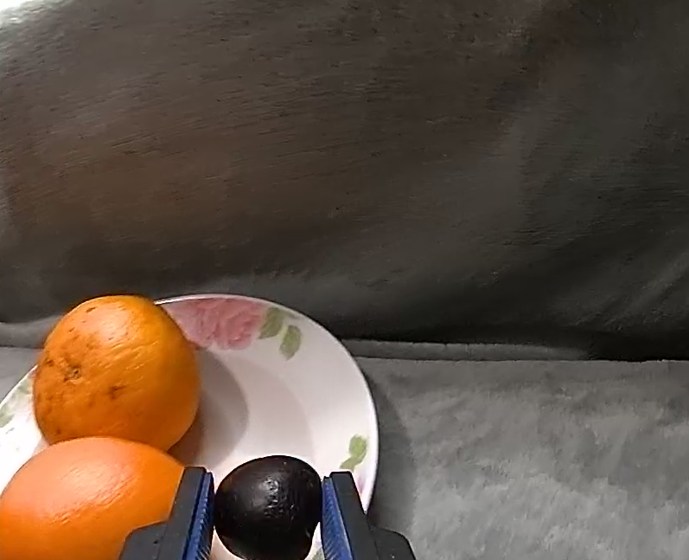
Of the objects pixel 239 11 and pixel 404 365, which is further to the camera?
pixel 404 365

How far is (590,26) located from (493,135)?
0.179 ft

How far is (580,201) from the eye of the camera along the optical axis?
0.188 meters

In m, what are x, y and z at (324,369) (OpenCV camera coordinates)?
(-0.008, 0.035, 0.206)

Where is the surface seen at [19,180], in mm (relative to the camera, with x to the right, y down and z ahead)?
(-149, -52, 214)

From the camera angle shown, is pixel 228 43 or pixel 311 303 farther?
pixel 311 303

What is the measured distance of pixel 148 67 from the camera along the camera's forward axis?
0.595ft

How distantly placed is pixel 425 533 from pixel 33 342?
25.9 centimetres

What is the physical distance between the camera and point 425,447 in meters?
0.201

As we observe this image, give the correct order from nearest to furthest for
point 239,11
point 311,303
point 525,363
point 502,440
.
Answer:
point 239,11
point 502,440
point 525,363
point 311,303

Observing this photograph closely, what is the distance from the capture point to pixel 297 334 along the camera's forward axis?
222mm

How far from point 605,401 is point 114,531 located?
0.632ft

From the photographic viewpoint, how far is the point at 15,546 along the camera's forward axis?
12.3cm

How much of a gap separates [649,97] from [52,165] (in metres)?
0.241

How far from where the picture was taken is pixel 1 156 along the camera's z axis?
205mm

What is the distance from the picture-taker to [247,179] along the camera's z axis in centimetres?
21.1

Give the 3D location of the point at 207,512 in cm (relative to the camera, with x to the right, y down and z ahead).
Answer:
(-2.8, 4.8, 10.0)

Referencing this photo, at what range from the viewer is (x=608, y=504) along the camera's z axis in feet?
0.550

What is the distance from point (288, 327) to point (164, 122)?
100 millimetres

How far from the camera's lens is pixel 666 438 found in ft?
0.599

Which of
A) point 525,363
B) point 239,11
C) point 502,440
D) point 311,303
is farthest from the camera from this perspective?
point 311,303

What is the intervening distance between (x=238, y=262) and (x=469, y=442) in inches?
5.11
